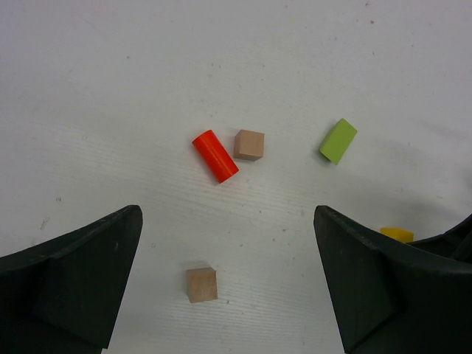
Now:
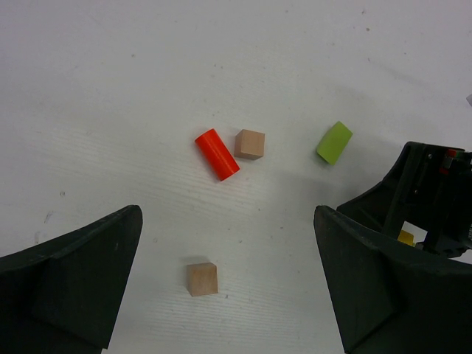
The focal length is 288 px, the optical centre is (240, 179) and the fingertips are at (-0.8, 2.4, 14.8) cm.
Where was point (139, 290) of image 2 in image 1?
[138, 296]
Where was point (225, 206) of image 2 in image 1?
[224, 208]
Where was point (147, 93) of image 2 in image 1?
[143, 95]
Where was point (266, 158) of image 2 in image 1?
[266, 158]
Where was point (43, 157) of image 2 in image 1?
[39, 163]
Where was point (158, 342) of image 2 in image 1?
[158, 349]
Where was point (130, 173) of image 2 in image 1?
[127, 177]
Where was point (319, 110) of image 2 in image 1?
[322, 108]
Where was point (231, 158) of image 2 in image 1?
[229, 160]
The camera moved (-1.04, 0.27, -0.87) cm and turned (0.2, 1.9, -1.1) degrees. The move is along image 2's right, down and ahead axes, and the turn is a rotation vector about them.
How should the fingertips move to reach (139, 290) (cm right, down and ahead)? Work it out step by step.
Same point in image 1: (138, 296)
Lens distortion: small, but the point shifts too little to triangulate reliably
Estimated depth ~ 26.3 cm
Right of the camera = (x - centre x) * depth / focal length = (139 - 240) * 26.3 / 288 = -9.2 cm
Down from the camera = (y - centre y) * depth / focal length = (290 - 179) * 26.3 / 288 = 10.1 cm
Offset = (right, down, depth) - fingertips = (-9.2, 10.1, 26.3) - (-0.8, 2.4, 14.8) = (-8.4, 7.7, 11.5) cm
Between the fingers? no
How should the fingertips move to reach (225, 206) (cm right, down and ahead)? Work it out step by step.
Same point in image 1: (224, 208)
Lens distortion: small
Without the rotation = (224, 208) rotated by (-0.2, -1.9, 1.1) degrees = (214, 209)
Disparity in x = 214 - 225 = -11 px
Pixels from centre = 214 - 240 = -26 px
Depth = (focal length * move right - pixels from centre * move ahead) / disparity = (288 * (-1.04) - (-26) * (-0.87)) / (-11) = (-299.52 - 22.62) / (-11) = -322.14 / (-11) = 29.3 cm
Right of the camera = (x - centre x) * depth / focal length = (225 - 240) * 29.3 / 288 = -1.5 cm
Down from the camera = (y - centre y) * depth / focal length = (206 - 179) * 29.3 / 288 = 2.7 cm
Offset = (right, down, depth) - fingertips = (-1.5, 2.7, 29.3) - (-0.8, 2.4, 14.8) = (-0.7, 0.3, 14.5) cm
Between the fingers? no
